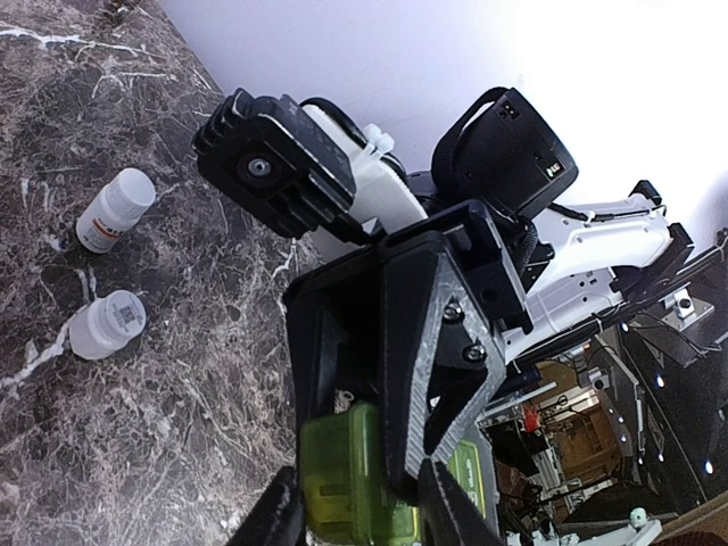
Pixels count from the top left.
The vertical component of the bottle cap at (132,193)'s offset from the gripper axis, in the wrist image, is 4.8 centimeters up.
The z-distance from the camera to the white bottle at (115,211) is 20.4 centimeters.
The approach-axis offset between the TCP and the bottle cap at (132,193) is 14.2 centimeters.
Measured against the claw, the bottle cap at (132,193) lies left.
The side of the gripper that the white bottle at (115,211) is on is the left.
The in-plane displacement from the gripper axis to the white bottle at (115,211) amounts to 14.7 centimeters left and 3.9 centimeters up.
